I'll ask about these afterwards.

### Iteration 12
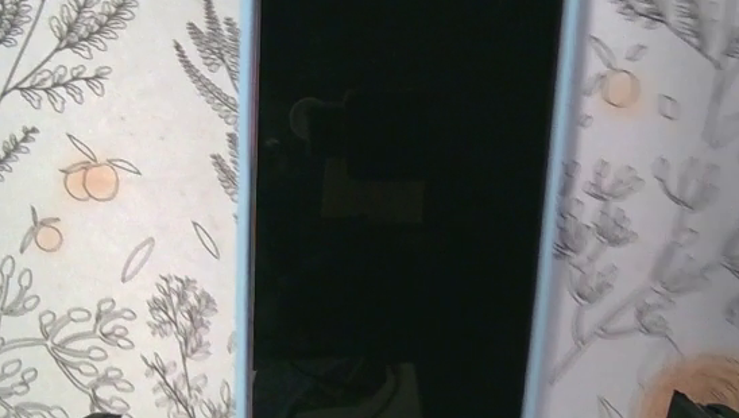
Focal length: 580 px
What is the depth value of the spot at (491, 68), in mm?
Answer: about 134 mm
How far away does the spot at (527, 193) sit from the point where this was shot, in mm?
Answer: about 137 mm

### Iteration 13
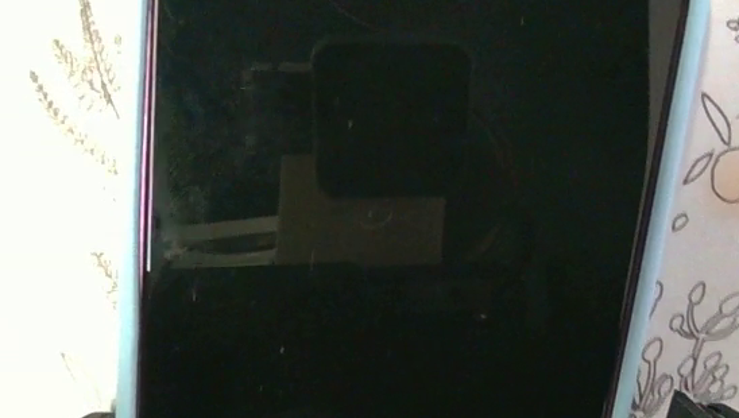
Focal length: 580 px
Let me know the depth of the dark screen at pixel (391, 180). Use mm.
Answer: about 86 mm
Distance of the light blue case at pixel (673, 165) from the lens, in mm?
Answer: about 91 mm
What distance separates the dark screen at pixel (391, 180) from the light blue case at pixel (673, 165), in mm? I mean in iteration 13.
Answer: about 46 mm
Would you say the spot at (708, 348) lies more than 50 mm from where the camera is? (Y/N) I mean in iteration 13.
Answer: Y
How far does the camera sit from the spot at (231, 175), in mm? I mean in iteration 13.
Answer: about 85 mm
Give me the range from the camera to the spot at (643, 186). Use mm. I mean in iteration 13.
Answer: about 90 mm
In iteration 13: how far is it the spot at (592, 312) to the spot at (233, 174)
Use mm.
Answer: about 61 mm
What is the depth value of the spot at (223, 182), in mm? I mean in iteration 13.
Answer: about 85 mm
